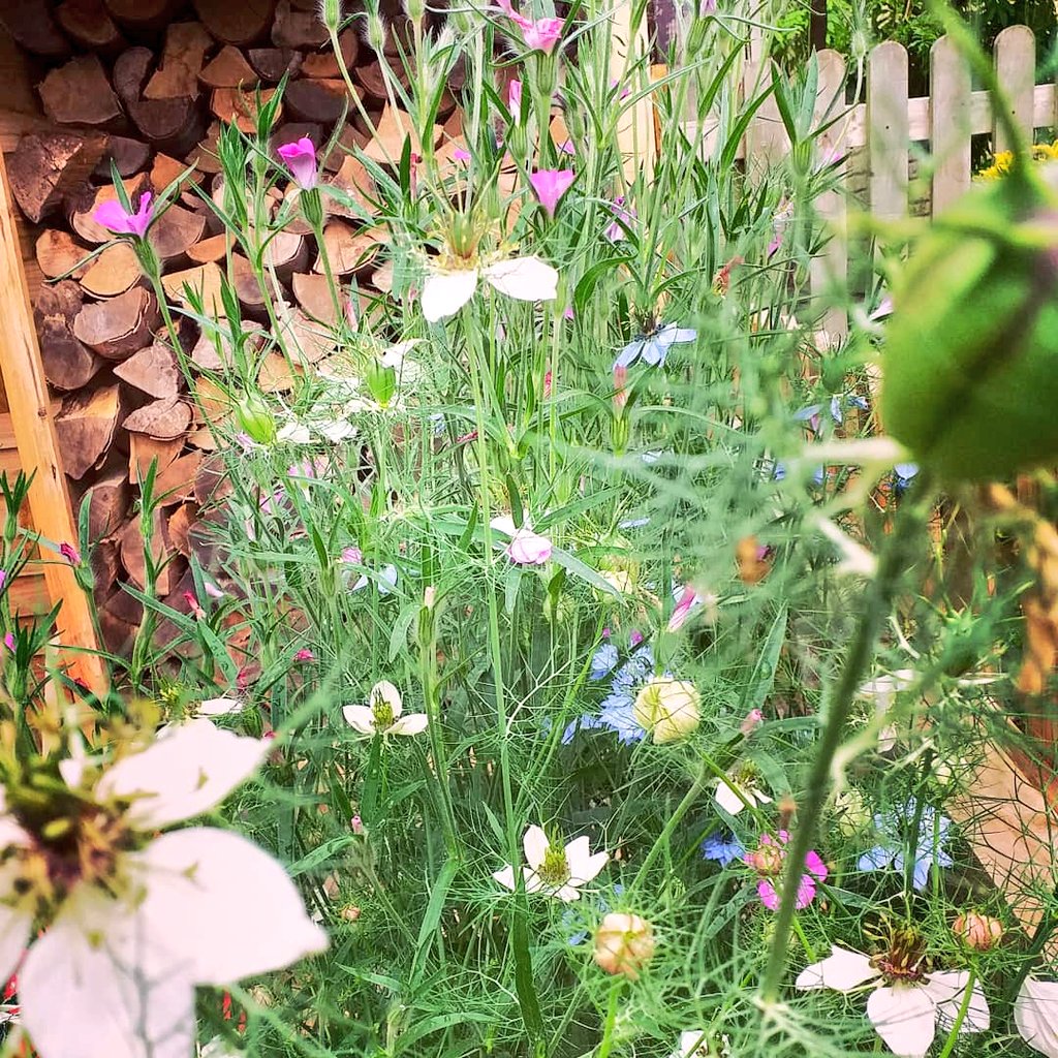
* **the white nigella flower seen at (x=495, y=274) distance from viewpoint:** 41.8 cm
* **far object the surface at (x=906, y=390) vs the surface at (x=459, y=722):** the surface at (x=459, y=722)
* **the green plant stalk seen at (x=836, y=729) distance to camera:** 26.4 cm
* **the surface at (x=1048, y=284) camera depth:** 24.7 cm
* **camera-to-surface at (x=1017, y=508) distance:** 27.4 cm
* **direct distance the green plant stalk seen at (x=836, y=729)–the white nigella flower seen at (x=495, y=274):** 20.1 cm
